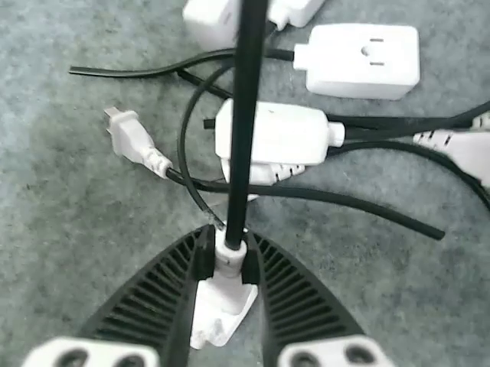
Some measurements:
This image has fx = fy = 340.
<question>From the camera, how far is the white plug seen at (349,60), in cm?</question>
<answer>16.0 centimetres</answer>
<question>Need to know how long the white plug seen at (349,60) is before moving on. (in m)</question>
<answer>0.056 metres</answer>
